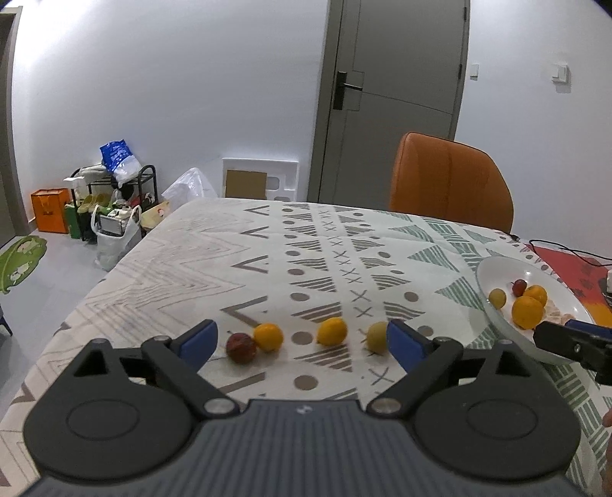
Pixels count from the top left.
Q1. Find a yellow-green fruit and give the pixel. Format: JSON
A1. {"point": [377, 337]}

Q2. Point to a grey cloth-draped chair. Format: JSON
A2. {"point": null}

Q3. At which pixel can you see an orange chair, and how far away, in centimetres? Format: JSON
A3. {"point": [451, 180], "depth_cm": 76.9}

Q4. At which pixel can you see the shoe rack, and how far away, in centimetres? Format: JSON
A4. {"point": [115, 199], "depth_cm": 149.2}

Q5. Give the pixel coordinates of a dark red fruit. Format: JSON
A5. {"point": [241, 348]}

